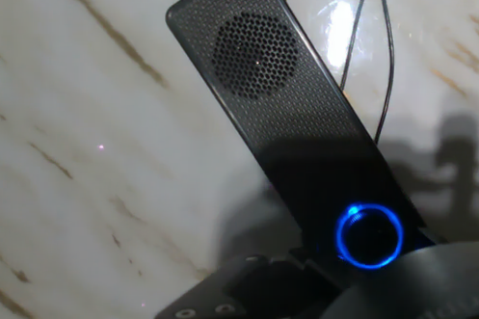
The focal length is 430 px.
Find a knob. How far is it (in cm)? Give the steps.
Pixel: (369, 236)
Edges: (335, 235), (402, 238)
Size in the image = √((402 − 335)² + (238 − 235)²) = 67 px
Actual size ≈ 3.5 cm
Depth = focal length × actual size ÷ size in the image = 430 × 3.5 ÷ 67 = 22.5 cm
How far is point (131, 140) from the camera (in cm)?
29.7
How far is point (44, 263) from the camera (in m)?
0.311
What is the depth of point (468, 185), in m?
0.288
